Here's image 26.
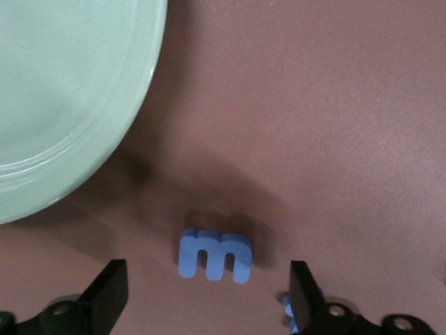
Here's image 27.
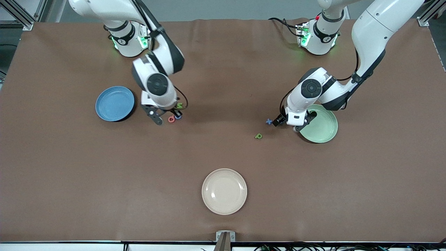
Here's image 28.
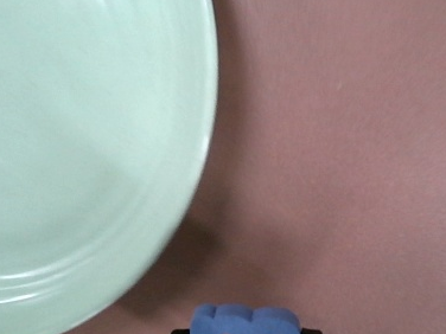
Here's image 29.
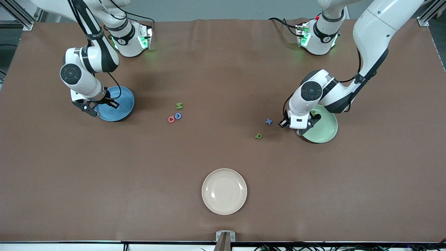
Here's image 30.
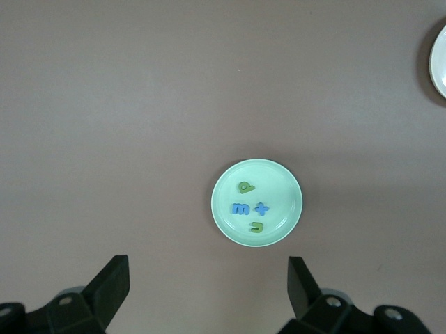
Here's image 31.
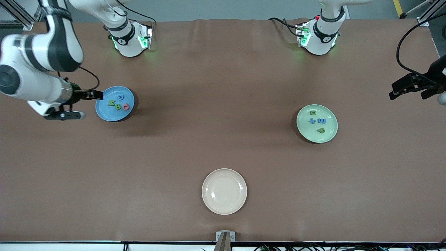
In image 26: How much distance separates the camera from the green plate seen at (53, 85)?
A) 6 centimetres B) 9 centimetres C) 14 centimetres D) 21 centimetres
C)

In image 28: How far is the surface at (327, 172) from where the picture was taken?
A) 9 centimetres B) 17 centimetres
B)

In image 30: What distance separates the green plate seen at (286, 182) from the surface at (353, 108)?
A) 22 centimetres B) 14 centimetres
A)

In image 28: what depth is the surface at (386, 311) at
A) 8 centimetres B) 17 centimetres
B)

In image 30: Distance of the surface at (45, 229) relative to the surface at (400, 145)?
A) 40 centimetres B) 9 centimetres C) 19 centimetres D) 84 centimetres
D)

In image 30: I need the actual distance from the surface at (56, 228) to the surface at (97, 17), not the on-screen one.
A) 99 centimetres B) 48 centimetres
B)

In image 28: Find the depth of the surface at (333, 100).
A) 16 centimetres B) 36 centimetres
A)

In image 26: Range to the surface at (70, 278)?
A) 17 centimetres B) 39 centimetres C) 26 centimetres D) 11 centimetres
A)

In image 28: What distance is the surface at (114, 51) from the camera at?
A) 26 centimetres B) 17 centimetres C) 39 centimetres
B)

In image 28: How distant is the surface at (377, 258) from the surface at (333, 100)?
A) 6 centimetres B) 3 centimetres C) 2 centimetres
A)

